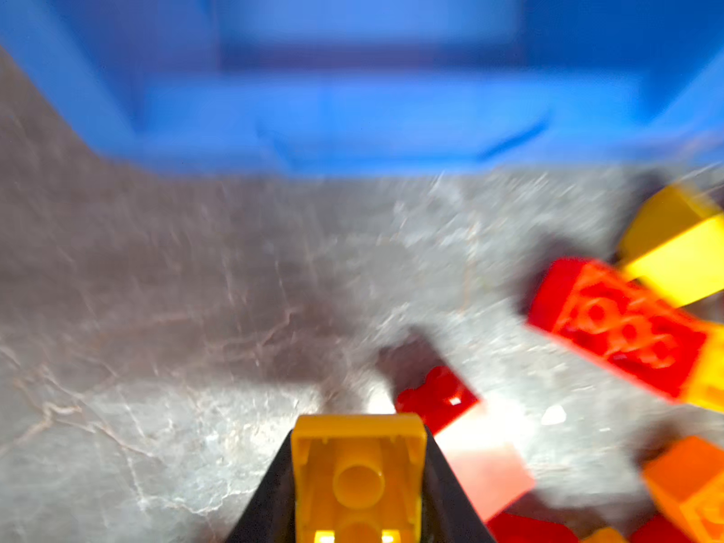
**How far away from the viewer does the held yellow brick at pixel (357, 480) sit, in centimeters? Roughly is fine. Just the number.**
7

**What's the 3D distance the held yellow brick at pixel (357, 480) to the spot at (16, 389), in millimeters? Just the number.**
151

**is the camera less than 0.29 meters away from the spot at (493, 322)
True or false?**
true

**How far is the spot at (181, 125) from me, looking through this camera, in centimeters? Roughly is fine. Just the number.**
7

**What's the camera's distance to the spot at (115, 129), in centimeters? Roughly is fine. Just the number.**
7

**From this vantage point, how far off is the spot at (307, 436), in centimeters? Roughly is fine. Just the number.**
7

